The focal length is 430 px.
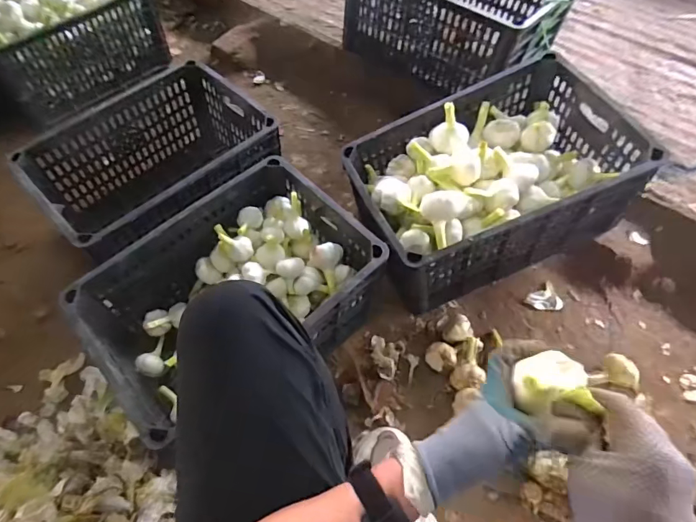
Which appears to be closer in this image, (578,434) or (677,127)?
(578,434)

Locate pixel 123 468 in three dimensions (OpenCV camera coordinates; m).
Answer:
(-0.366, 0.339, 0.662)

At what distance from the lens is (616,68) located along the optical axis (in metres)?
1.18

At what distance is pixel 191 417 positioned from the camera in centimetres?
40.1

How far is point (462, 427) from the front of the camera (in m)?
0.40

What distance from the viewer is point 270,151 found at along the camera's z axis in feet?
2.96

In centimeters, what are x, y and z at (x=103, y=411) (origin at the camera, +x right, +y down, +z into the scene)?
(-43.7, 26.8, 72.0)

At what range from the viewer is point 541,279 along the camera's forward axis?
0.96 m

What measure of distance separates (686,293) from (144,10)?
4.920 feet

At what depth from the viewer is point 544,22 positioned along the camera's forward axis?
0.94m

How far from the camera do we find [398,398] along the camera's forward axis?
78.4 centimetres

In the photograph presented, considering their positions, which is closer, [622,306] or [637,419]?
[637,419]

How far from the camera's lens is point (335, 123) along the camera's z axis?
4.040 feet

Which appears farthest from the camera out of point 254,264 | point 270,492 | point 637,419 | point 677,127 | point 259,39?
point 259,39

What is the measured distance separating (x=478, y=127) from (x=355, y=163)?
0.26 meters

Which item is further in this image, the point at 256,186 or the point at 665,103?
the point at 665,103

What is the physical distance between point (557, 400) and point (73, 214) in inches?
40.10

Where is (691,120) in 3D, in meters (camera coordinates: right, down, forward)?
(0.800, -0.331, 1.093)

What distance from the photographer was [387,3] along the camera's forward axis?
1.00 m

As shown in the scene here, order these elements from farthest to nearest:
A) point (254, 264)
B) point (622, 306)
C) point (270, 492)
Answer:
point (622, 306)
point (254, 264)
point (270, 492)

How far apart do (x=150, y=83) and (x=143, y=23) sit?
40.8 cm

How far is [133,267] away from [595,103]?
0.85 metres

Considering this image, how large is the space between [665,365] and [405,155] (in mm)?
647
